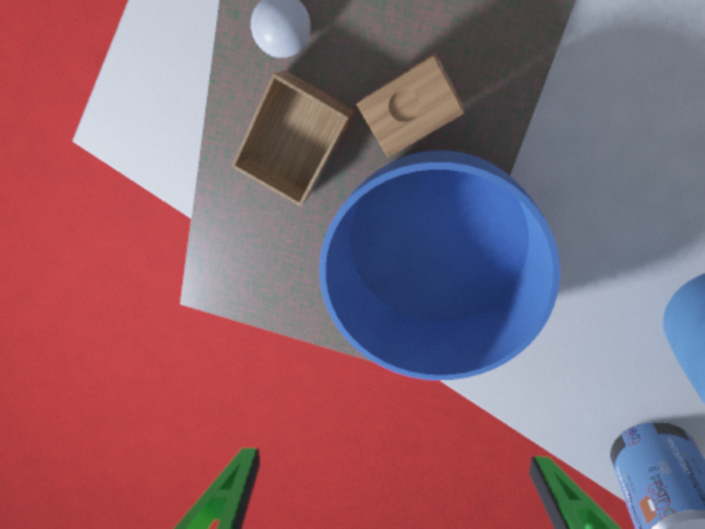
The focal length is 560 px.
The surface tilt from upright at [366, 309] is 8 degrees.
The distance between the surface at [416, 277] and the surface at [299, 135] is 0.154 meters.
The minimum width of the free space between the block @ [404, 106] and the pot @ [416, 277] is 0.005 meters.
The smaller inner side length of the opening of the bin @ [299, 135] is 0.058 meters.
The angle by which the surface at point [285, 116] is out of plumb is 90 degrees.
